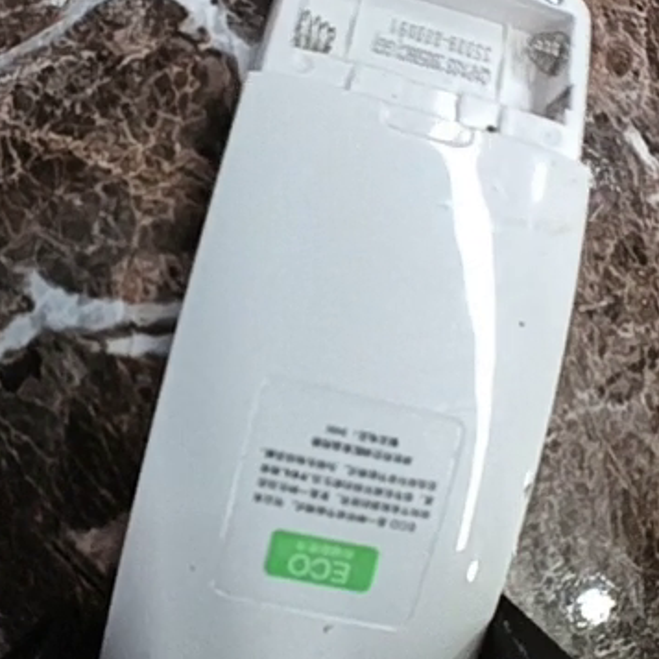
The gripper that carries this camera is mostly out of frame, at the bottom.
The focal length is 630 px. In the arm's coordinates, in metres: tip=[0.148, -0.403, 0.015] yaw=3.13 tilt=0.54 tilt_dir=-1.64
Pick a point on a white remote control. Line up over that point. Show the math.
White remote control: at (353, 407)
Spot straight below the gripper: (281, 633)
Gap right in the image ≈ 0.010 m
Gap up in the image ≈ 0.038 m
Image right, in the arm's axes = (cos(yaw), sin(yaw)) = (cos(3.13), sin(3.13)) = (-1.000, 0.012)
Image up, in the arm's axes = (-sin(yaw), cos(yaw)) = (-0.012, -1.000)
Move = gap right * image right + gap up * image up = 0.010 * (-1.000, 0.012) + 0.038 * (-0.012, -1.000) = (-0.010, -0.038) m
New position = tip + move = (0.148, -0.403) + (-0.010, -0.038) = (0.138, -0.441) m
Distance to move = sqrt((-0.010)^2 + (-0.038)^2) = 0.039 m
Already lined up (within 0.02 m)? 0.039 >= 0.02, so no
